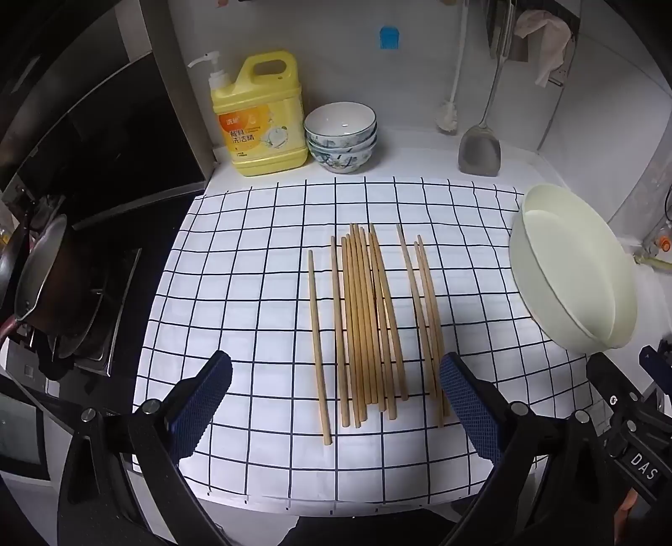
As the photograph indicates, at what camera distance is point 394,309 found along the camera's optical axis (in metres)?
0.296

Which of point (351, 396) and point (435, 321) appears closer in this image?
point (351, 396)

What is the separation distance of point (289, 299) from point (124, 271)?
326 millimetres

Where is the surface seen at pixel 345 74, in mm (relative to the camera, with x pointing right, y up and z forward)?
(15, 350, 336)

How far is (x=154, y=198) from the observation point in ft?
1.412

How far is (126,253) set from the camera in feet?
1.204

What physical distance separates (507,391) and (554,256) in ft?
0.751

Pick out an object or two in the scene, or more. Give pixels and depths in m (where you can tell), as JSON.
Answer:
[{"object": "yellow soap jug", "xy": [264, 122], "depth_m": 0.332}, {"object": "metal spatula", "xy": [480, 149], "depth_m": 0.368}, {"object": "dark pan", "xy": [45, 273]}, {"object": "blue hook", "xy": [389, 38]}, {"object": "white brush", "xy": [450, 113], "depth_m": 0.376}]

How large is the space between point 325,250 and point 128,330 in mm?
328

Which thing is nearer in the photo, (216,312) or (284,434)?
(284,434)

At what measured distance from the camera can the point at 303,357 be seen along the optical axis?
0.891ft

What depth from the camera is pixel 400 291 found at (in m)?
0.308

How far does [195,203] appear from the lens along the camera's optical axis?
39.3 centimetres

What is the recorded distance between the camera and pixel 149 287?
32.8 cm

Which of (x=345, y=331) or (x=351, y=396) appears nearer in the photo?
(x=351, y=396)

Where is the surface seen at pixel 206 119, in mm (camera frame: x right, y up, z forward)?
(-252, 314, 383)

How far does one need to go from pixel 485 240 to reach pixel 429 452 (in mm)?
302

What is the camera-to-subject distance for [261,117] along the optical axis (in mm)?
324
